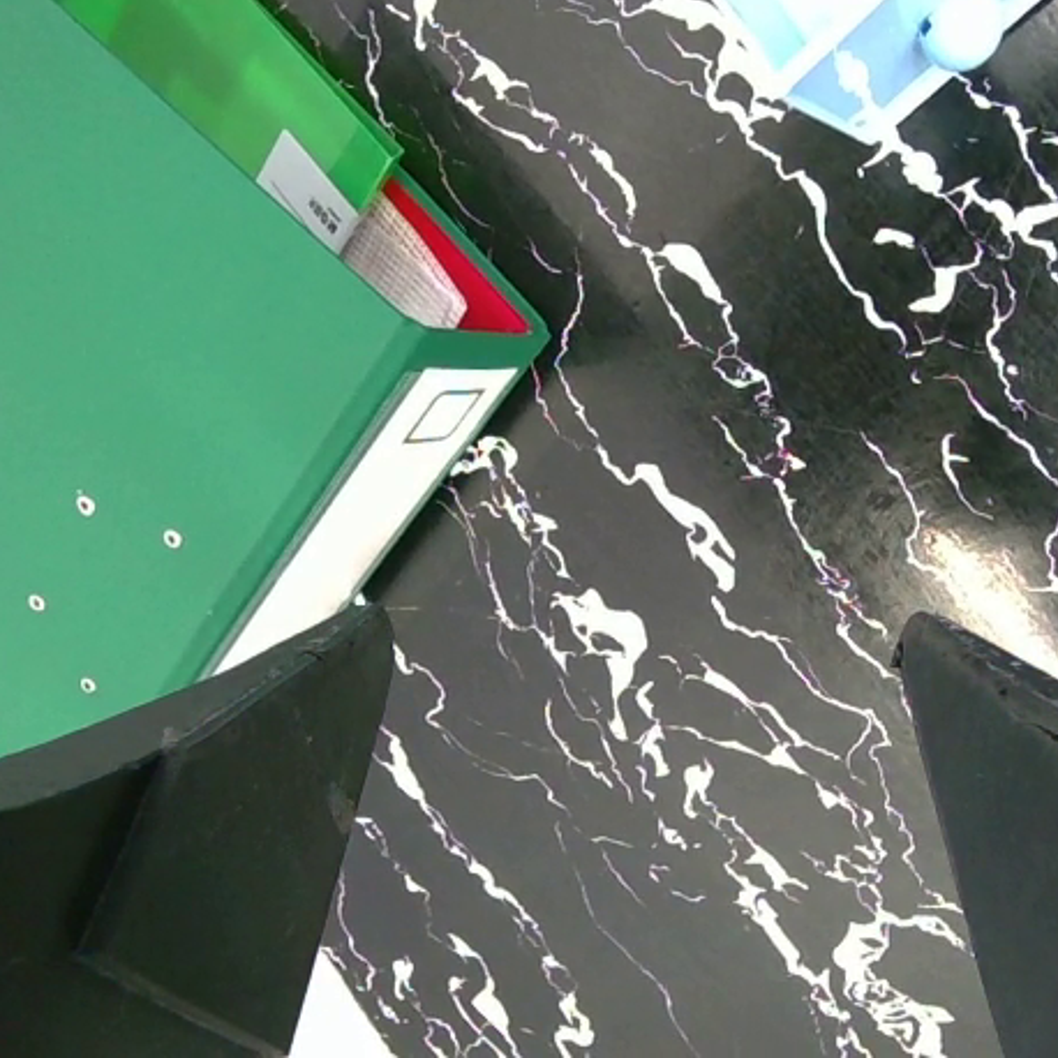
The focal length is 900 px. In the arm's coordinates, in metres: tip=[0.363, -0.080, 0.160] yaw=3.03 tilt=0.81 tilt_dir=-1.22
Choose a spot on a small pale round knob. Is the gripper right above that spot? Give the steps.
Small pale round knob: pixel (964, 28)
Going straight down, the gripper lands at: (850, 507)
Error right in the image ≈ 0.033 m
Error up in the image ≈ 0.121 m
Image right, in the arm's axes = (cos(yaw), sin(yaw)) = (cos(3.03), sin(3.03)) = (-0.994, 0.111)
Image up, in the arm's axes = (-sin(yaw), cos(yaw)) = (-0.111, -0.994)
Move = error right × image right + error up × image up = 0.033 × (-0.994, 0.111) + 0.121 × (-0.111, -0.994) = (-0.046, -0.117) m
Goal = tip + move = (0.363, -0.080) + (-0.046, -0.117) = (0.317, -0.197) m
Distance to move = √((-0.046)² + (-0.117)²) = 0.126 m
Lined up (within 0.02 m)? 0.126 ≥ 0.02, so no
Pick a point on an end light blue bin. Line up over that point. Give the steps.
End light blue bin: pixel (876, 1)
Going straight down, the gripper lands at: (850, 507)
Error right in the image ≈ 0.019 m
Error up in the image ≈ 0.118 m
Image right, in the arm's axes = (cos(yaw), sin(yaw)) = (cos(3.03), sin(3.03)) = (-0.994, 0.111)
Image up, in the arm's axes = (-sin(yaw), cos(yaw)) = (-0.111, -0.994)
Move = error right × image right + error up × image up = 0.019 × (-0.994, 0.111) + 0.118 × (-0.111, -0.994) = (-0.032, -0.115) m
Goal = tip + move = (0.363, -0.080) + (-0.032, -0.115) = (0.331, -0.195) m
Distance to move = √((-0.032)² + (-0.115)²) = 0.119 m
Lined up already (within 0.02 m)? 0.119 ≥ 0.02, so no
